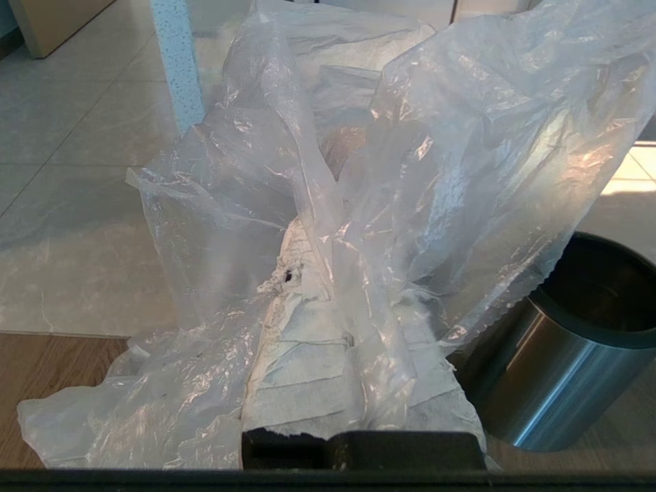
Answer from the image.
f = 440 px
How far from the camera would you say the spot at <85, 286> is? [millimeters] Approximately 948 millimeters.
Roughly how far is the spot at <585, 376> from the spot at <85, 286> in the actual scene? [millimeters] About 953 millimeters.
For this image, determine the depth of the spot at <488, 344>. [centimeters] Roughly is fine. Roughly 73 centimeters from the viewpoint.
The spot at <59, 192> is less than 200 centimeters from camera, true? Yes.
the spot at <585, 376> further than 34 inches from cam No.
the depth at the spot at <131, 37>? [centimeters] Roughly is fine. It's 208 centimeters away.
